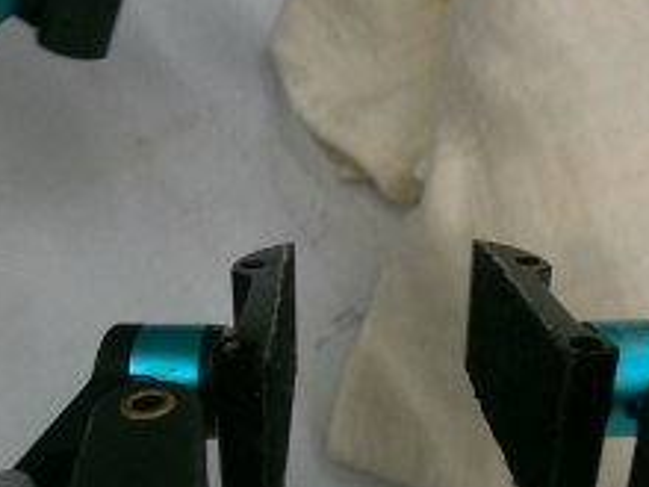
the cloth at x=520, y=187 camera range	155 mm
depth of the spot at pixel x=166, y=264	180 mm
distance camera to the spot at pixel x=417, y=379	150 mm
